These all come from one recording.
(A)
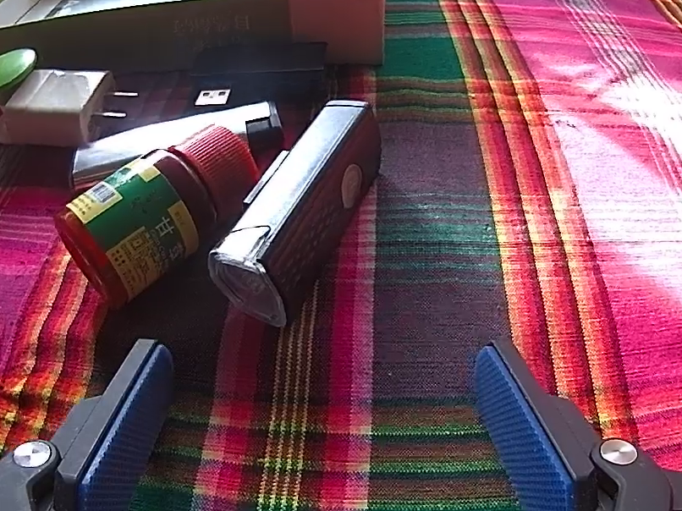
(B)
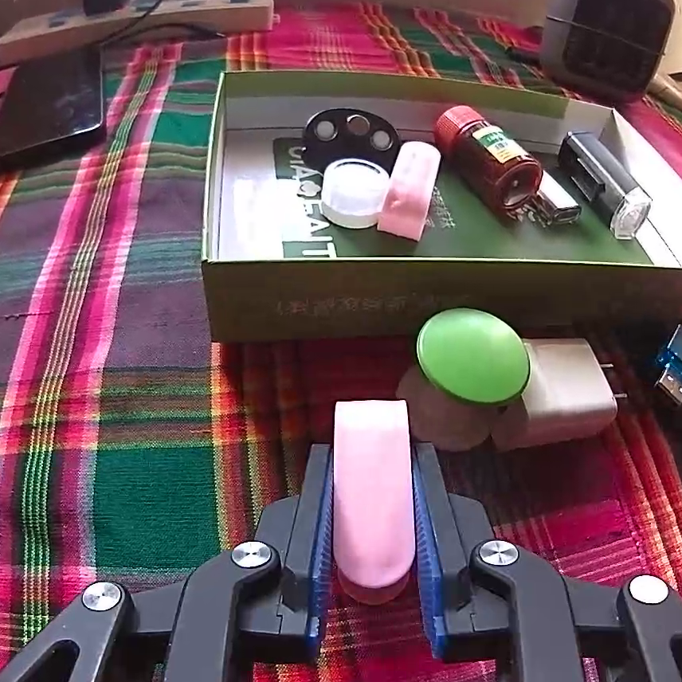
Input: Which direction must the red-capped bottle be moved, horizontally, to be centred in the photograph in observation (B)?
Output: left
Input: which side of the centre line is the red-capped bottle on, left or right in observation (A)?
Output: left
